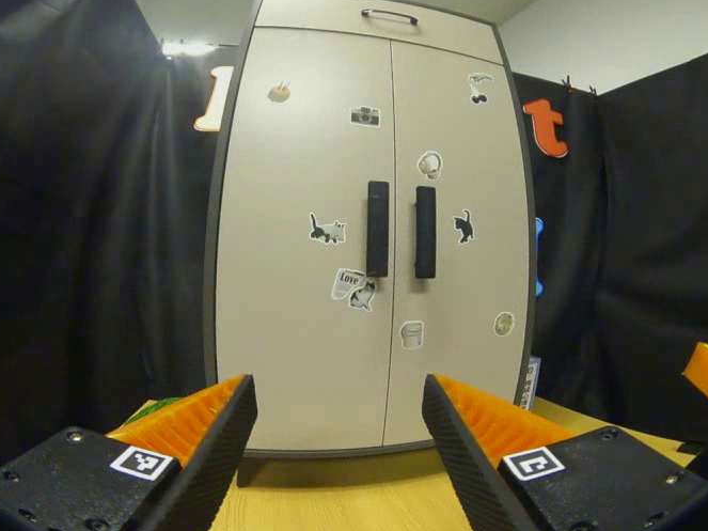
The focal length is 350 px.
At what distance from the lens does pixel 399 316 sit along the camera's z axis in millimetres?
481

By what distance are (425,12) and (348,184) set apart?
18.14 inches

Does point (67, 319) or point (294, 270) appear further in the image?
point (67, 319)

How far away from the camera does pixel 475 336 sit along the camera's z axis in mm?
510

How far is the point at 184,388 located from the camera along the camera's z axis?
0.916m

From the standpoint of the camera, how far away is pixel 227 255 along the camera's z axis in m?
0.438

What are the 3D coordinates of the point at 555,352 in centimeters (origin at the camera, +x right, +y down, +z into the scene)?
(77.1, 40.2, 111.5)

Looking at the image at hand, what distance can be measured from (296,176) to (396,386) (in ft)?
1.234

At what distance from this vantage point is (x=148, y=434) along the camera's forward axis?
0.092 meters

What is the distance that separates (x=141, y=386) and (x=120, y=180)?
2.440ft

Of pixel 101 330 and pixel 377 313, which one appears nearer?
pixel 377 313

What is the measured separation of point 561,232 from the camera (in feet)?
3.580

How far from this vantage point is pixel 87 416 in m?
0.724

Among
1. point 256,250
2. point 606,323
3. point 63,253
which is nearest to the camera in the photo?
point 256,250

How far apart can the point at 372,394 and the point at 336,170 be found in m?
0.374

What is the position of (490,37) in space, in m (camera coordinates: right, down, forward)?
(0.296, -0.522, 0.516)

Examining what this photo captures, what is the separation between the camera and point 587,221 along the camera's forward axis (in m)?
1.061
